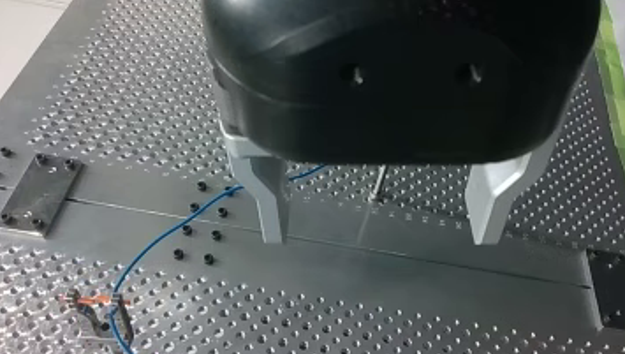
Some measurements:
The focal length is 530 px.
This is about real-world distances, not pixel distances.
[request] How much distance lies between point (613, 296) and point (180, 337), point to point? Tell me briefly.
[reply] Measured point to point, point (613, 296) and point (180, 337) are 45.8cm apart.
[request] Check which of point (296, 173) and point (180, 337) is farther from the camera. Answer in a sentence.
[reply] As for point (296, 173) and point (180, 337), the farther away is point (296, 173).
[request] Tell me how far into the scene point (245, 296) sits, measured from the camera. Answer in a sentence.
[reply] From where the picture was taken, point (245, 296) is about 52.4cm away.
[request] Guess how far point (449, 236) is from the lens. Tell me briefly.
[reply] Point (449, 236) lies at roughly 59.9cm from the camera.
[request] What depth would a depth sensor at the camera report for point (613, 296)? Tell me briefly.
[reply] In camera coordinates, point (613, 296) has a depth of 56.7cm.
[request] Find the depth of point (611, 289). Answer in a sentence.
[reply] Seen from the camera, point (611, 289) lies at a depth of 57.3cm.
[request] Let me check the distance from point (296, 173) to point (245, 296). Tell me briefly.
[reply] As the crow flies, point (296, 173) to point (245, 296) is 17.0cm.
